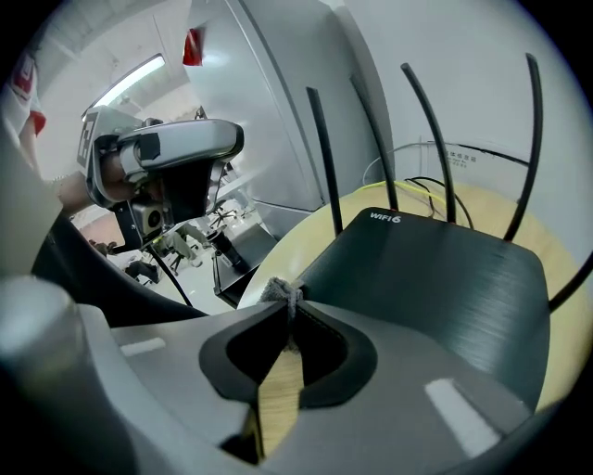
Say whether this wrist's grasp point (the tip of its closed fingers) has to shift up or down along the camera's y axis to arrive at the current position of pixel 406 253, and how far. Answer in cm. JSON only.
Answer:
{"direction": "up", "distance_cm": 3.4}

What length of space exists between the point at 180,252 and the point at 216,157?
246.7cm

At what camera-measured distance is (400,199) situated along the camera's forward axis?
0.785 feet

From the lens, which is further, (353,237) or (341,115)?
(341,115)

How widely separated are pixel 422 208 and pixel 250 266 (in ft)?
2.058

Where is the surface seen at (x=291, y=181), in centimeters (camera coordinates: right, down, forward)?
(-1.6, -14.7, 37.2)

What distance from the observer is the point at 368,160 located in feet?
1.738

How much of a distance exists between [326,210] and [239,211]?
2.527 meters

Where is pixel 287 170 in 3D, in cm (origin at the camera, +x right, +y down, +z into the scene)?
(-2.5, -17.0, 35.0)

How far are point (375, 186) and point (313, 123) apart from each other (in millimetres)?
224

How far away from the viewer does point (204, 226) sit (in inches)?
37.41

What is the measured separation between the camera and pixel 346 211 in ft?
0.910

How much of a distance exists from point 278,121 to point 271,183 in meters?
0.214

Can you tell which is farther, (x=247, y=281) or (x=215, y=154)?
(x=247, y=281)

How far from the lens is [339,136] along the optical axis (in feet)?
1.228

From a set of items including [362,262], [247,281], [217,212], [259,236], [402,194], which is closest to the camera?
[362,262]

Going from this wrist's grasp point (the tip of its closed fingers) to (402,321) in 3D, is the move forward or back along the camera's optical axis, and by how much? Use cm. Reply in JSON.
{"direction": "back", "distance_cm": 3.0}

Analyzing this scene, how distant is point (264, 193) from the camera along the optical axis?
1.793ft

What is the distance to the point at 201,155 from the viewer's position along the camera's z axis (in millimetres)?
77

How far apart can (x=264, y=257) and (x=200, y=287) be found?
54.93 inches

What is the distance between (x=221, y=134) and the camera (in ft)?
0.243

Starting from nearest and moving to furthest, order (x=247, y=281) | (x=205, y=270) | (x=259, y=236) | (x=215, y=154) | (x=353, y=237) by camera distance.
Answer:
1. (x=215, y=154)
2. (x=353, y=237)
3. (x=247, y=281)
4. (x=259, y=236)
5. (x=205, y=270)

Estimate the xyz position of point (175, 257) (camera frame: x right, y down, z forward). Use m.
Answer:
(-2.026, 0.381, 1.885)

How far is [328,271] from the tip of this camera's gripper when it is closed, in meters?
0.051

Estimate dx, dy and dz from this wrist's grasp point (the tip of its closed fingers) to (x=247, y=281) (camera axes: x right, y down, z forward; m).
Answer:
(-0.215, 0.158, 0.486)

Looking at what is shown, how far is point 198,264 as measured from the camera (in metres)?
1.740
